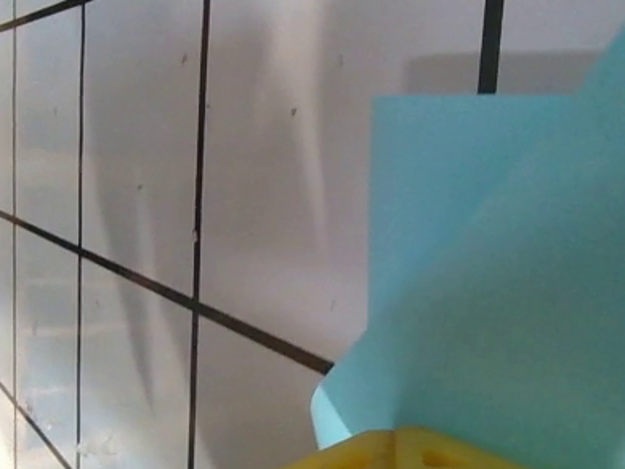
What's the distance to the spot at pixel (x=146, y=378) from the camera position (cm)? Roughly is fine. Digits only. 22
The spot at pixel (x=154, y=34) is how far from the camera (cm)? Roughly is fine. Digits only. 21
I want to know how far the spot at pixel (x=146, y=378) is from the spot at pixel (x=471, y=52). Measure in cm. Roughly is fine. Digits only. 16
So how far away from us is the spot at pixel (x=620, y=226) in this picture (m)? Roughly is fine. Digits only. 0.08
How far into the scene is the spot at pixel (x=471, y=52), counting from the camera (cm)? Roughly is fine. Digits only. 11
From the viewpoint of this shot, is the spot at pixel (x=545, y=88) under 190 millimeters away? Yes.
